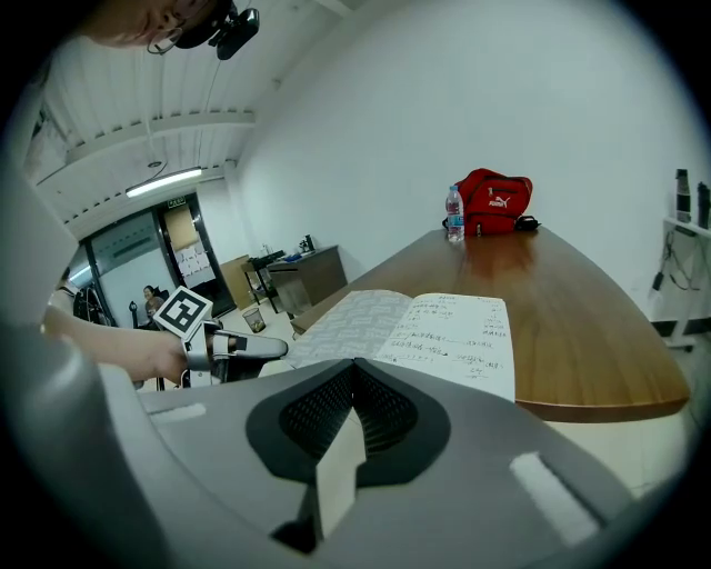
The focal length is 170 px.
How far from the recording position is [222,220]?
2.767 meters

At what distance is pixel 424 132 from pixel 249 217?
3.126 meters

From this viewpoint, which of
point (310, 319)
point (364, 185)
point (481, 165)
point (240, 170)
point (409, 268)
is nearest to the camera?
point (310, 319)

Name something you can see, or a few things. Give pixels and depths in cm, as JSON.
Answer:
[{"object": "notebook", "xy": [444, 328], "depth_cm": 19.9}]

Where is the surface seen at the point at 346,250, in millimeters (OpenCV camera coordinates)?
(-95, -271, 1540)

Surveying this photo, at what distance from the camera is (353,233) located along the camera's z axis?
1.400 meters

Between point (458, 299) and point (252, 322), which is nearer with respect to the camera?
point (458, 299)

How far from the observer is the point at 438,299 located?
10.26 inches

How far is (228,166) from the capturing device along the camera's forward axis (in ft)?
7.939

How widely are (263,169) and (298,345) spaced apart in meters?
2.563

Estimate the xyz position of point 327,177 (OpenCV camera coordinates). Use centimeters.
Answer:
(-25.3, -89.1, 131.7)

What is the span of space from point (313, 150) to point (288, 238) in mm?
1155

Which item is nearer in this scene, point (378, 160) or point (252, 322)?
point (378, 160)

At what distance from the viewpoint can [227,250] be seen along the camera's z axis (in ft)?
9.457

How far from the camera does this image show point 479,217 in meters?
0.572

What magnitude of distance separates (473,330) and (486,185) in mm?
756

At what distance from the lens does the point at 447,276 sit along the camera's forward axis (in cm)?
34.7

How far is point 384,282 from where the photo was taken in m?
0.409
